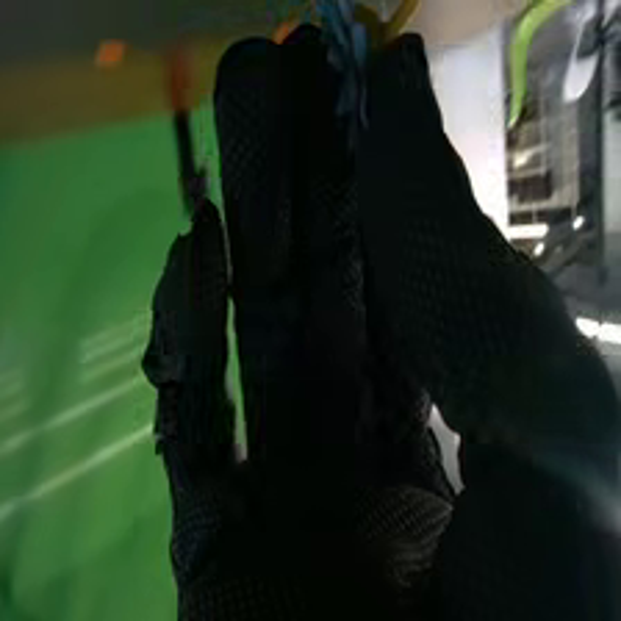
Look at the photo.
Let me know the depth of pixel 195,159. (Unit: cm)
40.7 centimeters
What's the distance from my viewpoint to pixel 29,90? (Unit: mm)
237 millimeters
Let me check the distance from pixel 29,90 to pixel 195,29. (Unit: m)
0.126 meters
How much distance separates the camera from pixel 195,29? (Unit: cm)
25.4 centimeters
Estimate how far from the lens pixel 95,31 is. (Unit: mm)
216 millimeters
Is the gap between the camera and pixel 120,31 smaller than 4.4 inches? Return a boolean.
false
